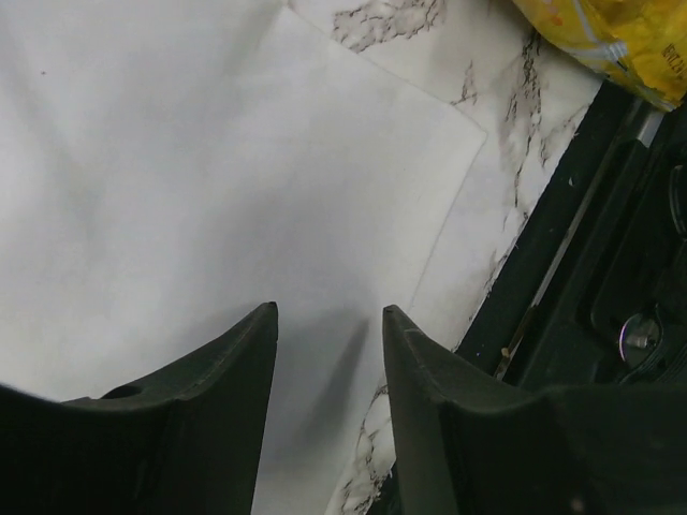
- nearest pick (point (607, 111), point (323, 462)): point (323, 462)
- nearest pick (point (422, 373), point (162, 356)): point (422, 373)
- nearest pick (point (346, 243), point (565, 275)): point (346, 243)
